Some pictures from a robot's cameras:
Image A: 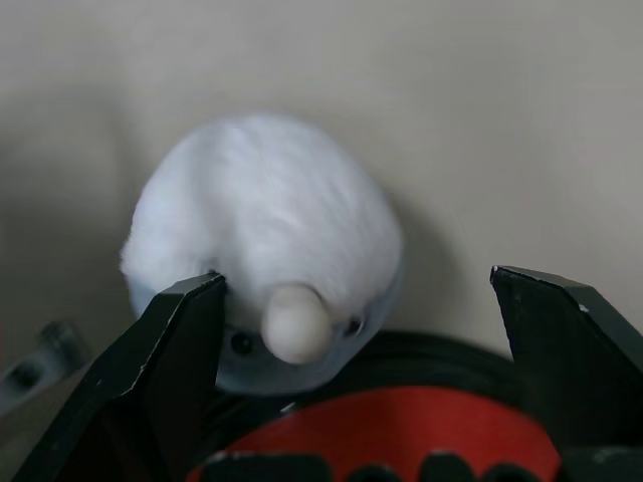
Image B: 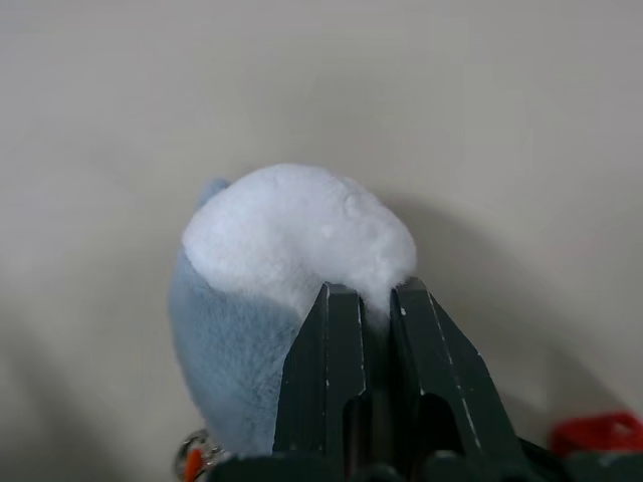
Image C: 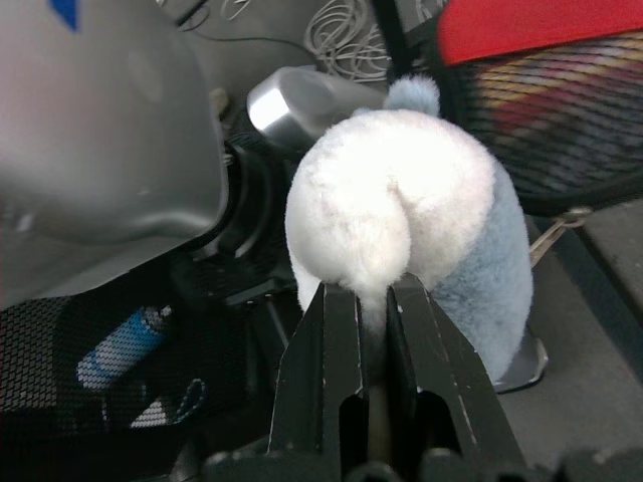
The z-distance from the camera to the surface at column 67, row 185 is 12.0 cm.
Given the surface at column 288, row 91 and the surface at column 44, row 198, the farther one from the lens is the surface at column 288, row 91.
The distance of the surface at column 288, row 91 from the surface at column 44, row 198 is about 22.8 cm.
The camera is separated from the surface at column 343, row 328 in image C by 7.3 cm.
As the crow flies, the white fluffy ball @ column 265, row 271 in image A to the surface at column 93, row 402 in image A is 4.4 cm.
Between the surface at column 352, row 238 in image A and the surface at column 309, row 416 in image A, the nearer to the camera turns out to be the surface at column 352, row 238 in image A.
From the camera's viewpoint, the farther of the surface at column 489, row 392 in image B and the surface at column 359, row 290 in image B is the surface at column 359, row 290 in image B.
